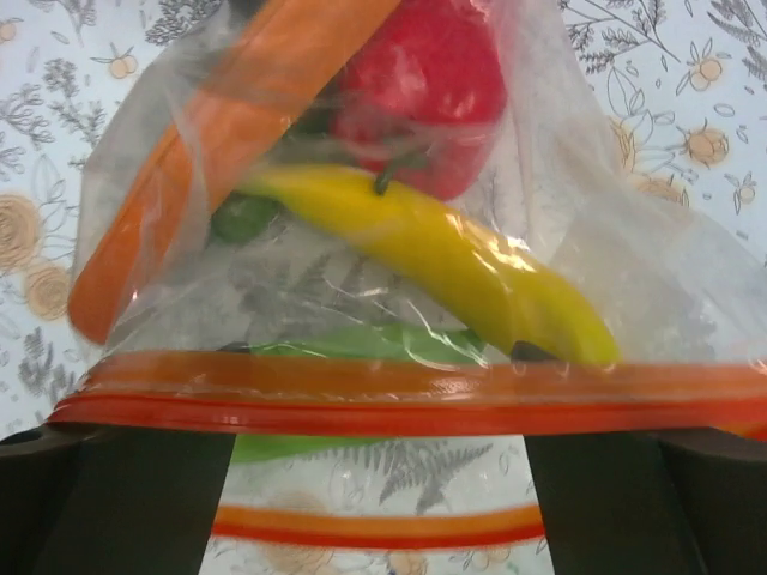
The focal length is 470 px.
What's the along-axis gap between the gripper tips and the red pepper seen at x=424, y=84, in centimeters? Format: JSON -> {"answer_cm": 11.4}
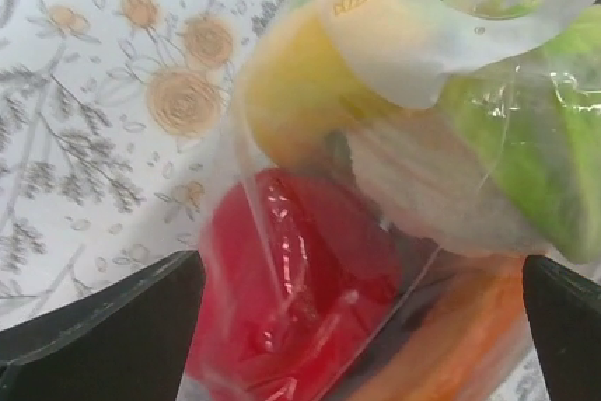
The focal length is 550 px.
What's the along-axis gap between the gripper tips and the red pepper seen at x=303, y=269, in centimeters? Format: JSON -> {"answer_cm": 1.4}
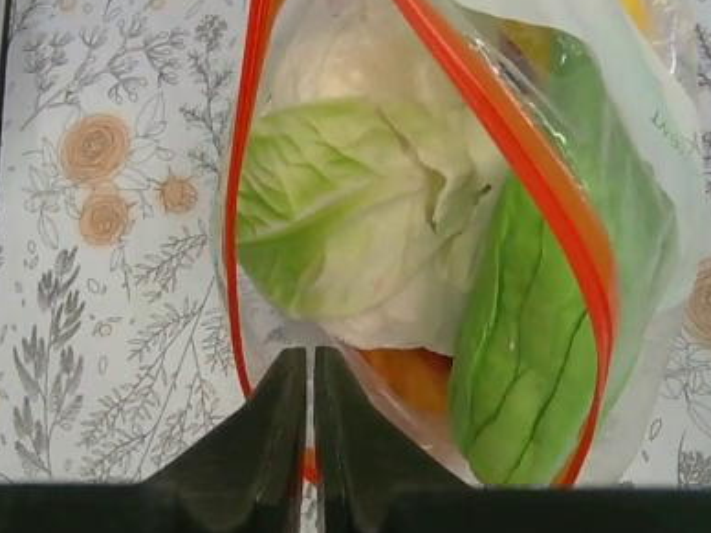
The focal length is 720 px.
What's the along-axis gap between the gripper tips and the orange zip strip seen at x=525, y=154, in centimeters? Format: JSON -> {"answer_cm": 1.1}
